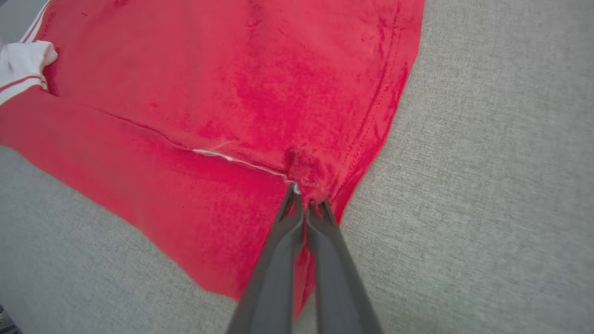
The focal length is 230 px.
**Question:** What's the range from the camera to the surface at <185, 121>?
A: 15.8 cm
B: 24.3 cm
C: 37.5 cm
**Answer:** A

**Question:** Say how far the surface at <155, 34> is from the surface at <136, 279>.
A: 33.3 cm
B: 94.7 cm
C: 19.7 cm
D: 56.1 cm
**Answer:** C

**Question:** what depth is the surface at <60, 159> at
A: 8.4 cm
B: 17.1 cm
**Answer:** B

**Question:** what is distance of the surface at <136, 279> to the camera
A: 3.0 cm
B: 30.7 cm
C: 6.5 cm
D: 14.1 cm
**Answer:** D

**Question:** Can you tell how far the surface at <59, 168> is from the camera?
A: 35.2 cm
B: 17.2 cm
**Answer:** B

